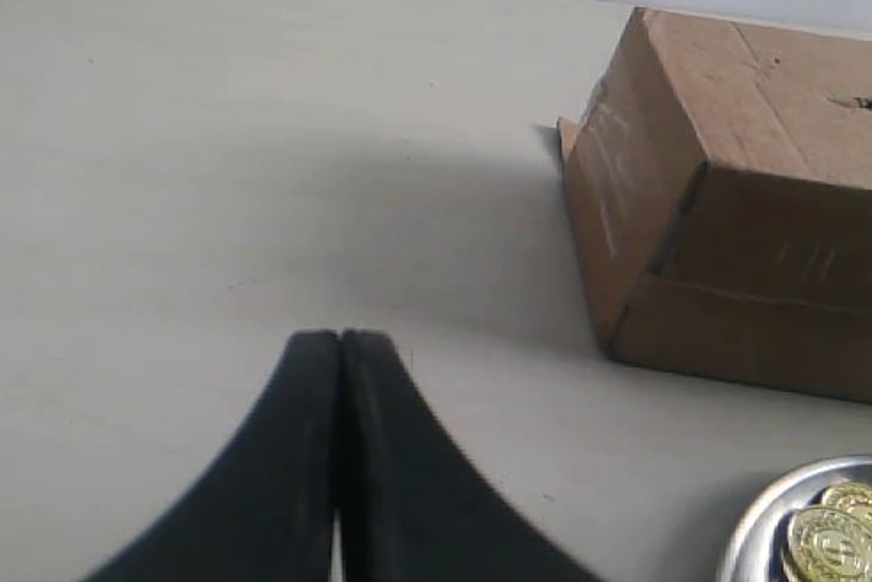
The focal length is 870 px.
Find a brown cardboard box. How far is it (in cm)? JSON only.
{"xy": [738, 167], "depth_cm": 30.9}
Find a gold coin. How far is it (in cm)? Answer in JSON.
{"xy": [840, 556], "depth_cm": 29.3}
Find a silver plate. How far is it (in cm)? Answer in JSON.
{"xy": [750, 566], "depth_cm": 28.8}
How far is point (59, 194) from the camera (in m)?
0.415
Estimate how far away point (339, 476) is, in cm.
9.9
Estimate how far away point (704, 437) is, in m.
0.343
